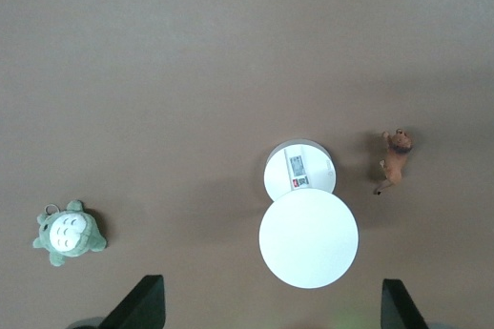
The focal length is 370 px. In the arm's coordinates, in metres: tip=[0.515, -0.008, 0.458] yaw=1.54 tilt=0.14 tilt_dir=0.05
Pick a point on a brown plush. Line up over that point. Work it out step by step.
Brown plush: at (399, 142)
Where the gripper would land: (286, 134)
Error right in the image ≈ 0.168 m
Error up in the image ≈ -0.005 m
Image right, in the arm's axes = (cos(yaw), sin(yaw)) = (cos(1.54), sin(1.54)) = (0.031, 1.000)
Image up, in the arm's axes = (-sin(yaw), cos(yaw)) = (-1.000, 0.031)
Move = error right × image right + error up × image up = 0.168 × (0.031, 1.000) + (-0.005) × (-1.000, 0.031) = (0.010, 0.168) m
Goal = tip + move = (0.515, -0.008) + (0.010, 0.168) = (0.525, 0.160) m
Length of the move = √(0.010² + 0.168²) = 0.168 m
Lined up to begin with (within 0.02 m)? 0.168 ≥ 0.02, so no
